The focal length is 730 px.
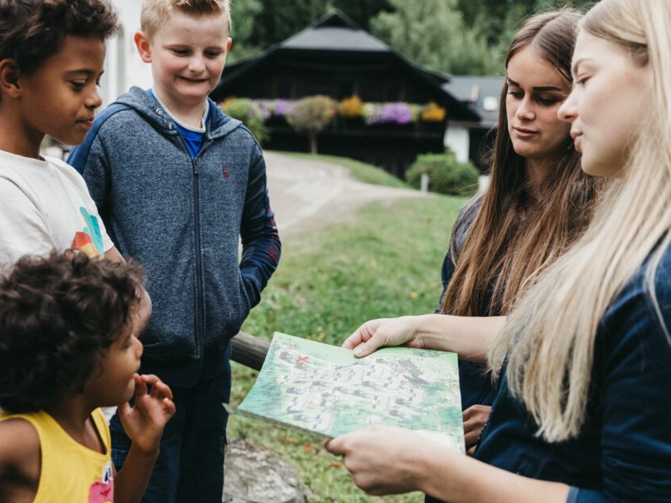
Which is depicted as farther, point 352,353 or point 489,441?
point 352,353

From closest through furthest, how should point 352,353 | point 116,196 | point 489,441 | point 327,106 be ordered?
point 489,441 → point 352,353 → point 116,196 → point 327,106

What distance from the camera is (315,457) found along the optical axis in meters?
4.36

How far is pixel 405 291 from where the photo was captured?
7.53 meters

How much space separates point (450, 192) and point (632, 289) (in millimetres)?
22262

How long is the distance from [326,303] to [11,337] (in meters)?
5.29

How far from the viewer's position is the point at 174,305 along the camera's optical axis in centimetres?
220

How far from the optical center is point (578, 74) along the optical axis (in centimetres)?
129

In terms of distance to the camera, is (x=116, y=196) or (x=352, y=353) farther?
(x=116, y=196)

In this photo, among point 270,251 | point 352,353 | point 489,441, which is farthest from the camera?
point 270,251

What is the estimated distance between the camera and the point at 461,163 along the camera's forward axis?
23.9 metres

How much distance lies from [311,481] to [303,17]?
151 feet

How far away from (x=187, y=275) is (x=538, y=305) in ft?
4.02

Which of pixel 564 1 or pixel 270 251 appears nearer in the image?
pixel 564 1

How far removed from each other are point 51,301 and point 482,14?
178 feet

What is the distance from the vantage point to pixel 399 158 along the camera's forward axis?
2770cm

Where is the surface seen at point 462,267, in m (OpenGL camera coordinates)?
(0.36, -0.04, -2.05)

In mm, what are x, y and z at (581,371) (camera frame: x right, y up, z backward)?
(397, -195, -1180)

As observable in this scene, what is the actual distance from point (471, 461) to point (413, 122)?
1035 inches

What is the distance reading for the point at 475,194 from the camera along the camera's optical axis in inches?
90.6

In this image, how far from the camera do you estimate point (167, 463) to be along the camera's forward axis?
2.24 m

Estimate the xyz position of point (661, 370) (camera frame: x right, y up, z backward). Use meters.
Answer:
(0.49, -0.18, -1.09)

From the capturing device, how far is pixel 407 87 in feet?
88.5
